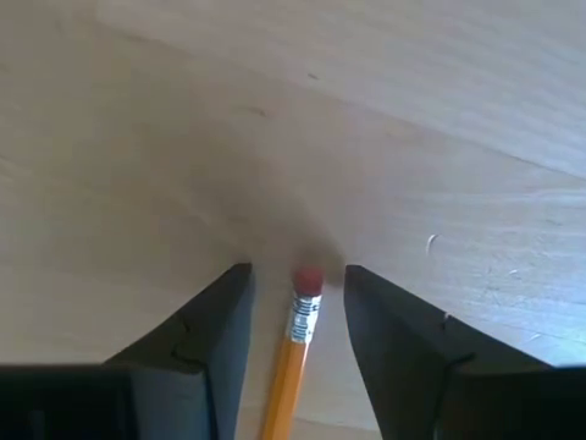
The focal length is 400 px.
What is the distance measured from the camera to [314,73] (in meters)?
0.089

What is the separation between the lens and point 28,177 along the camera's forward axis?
86 millimetres

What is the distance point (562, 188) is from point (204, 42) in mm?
96

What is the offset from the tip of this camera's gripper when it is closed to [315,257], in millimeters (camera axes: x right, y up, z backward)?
(3, 9, 8)

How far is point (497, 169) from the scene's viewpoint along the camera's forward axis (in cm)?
10.2

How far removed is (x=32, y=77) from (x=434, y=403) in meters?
0.099

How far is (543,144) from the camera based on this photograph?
0.102 meters

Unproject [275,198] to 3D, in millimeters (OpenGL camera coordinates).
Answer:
(-4, 5, -96)

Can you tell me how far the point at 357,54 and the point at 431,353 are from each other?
0.064 m

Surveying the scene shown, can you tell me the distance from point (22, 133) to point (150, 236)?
0.118 ft

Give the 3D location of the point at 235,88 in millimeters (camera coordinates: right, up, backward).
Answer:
(-13, 29, -87)

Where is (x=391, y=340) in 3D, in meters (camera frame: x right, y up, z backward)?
(0.019, -0.023, -0.078)

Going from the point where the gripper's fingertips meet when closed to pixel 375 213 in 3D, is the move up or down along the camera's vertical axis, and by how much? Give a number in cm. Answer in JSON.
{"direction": "up", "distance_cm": 2.0}

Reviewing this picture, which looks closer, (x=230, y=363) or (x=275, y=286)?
(x=230, y=363)

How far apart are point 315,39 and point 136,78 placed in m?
0.040

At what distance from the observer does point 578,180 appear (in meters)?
0.106

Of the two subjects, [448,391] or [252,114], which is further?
[252,114]

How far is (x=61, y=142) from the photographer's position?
85 millimetres

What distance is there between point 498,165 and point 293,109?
54 mm

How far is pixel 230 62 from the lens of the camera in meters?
0.086

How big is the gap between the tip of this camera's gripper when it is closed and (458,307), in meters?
0.043

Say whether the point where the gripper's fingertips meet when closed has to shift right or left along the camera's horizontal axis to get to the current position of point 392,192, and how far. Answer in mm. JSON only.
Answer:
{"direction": "right", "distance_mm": 21}

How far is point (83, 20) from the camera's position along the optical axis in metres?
0.079

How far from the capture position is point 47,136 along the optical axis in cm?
8.4

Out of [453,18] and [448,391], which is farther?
[453,18]
